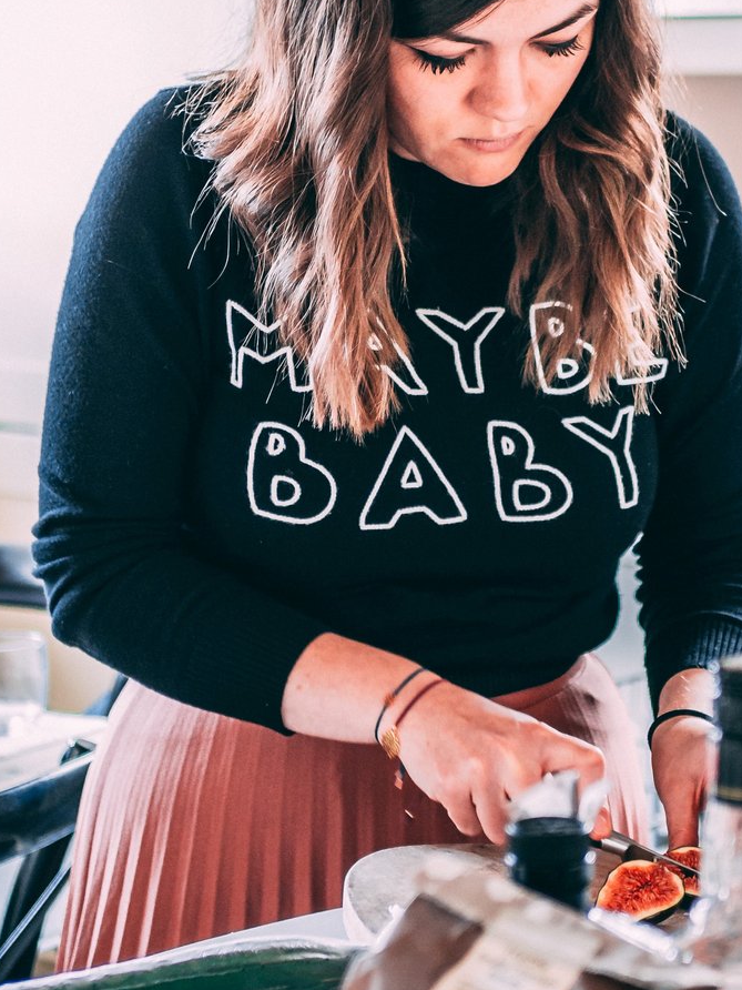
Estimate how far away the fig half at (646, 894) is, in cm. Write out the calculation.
Edges: (598, 892), (685, 892)
Physical size ≈ 4.6 cm
Size in the image = 685 - 598 = 87 px
Focal length ≈ 1800 px
Depth = focal length × physical size / size in the image = 1800 × 4.6 / 87 = 95.2 cm
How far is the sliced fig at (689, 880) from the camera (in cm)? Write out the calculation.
Edges: (674, 847), (698, 895)
Physical size ≈ 3.0 cm
Size in the image = √((698 - 674)² + (895 - 847)²) = 54 px
Depth = focal length × physical size / size in the image = 1800 × 3.0 / 54 = 100.0 cm
